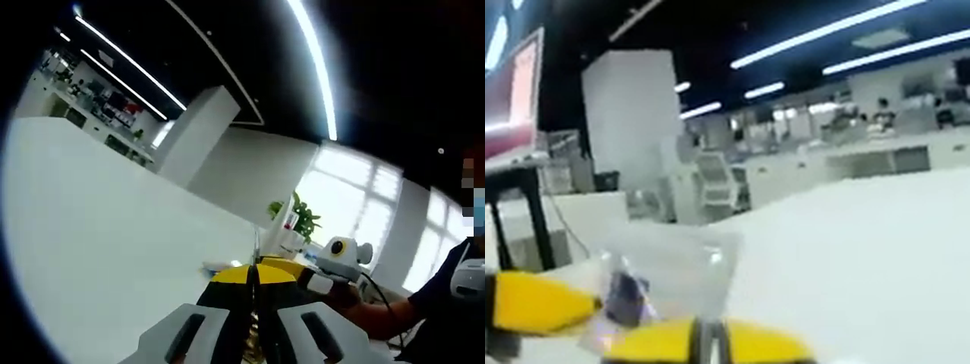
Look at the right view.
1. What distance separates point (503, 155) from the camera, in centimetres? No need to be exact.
64 centimetres
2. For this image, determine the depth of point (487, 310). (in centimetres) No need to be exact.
14 centimetres
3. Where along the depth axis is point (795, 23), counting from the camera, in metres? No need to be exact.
4.86 metres
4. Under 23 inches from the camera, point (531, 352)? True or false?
true
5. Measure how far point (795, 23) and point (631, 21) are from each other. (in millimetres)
2275 millimetres
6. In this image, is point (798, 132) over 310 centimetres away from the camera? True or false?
true
